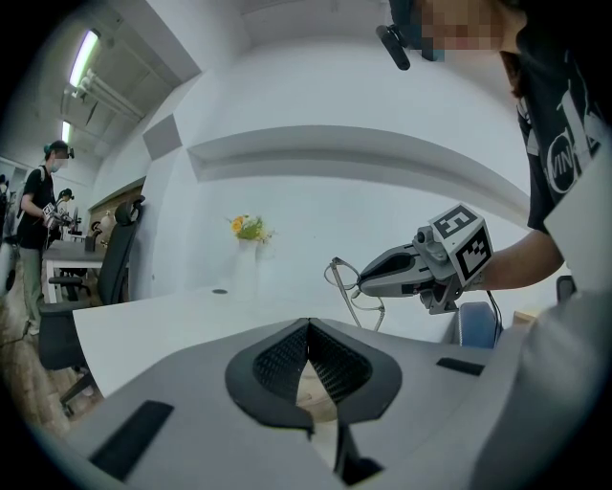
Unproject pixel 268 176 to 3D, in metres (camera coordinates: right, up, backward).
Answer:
(-0.190, 0.345, -0.672)

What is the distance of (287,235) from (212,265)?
0.437m

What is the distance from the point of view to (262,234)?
0.549 metres

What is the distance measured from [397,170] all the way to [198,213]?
43.03 inches

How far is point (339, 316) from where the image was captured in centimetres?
49.0

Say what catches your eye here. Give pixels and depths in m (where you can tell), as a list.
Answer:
- glasses (348, 286)
- small flower vase (249, 233): 0.516 m

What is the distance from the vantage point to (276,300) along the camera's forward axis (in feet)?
1.929

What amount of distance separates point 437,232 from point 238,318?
19.66 inches

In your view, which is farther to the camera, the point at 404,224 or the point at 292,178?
the point at 292,178

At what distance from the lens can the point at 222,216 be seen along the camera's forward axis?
694 millimetres

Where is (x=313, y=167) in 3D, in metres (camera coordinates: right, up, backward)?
(0.034, 0.375, -0.640)

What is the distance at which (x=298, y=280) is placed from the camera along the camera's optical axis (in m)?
0.610

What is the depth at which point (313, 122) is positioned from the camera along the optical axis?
0.491 m

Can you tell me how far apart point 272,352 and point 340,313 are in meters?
0.513

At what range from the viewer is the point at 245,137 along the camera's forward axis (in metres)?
0.570

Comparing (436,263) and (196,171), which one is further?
(196,171)

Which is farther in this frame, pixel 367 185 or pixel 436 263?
pixel 367 185

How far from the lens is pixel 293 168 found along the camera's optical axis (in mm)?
655
